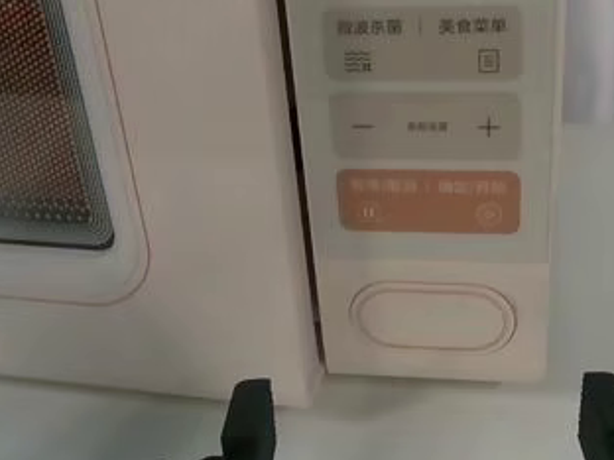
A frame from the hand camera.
1. Locate a control panel and estimate the distance from the camera (mm).
412,42, 226 millimetres
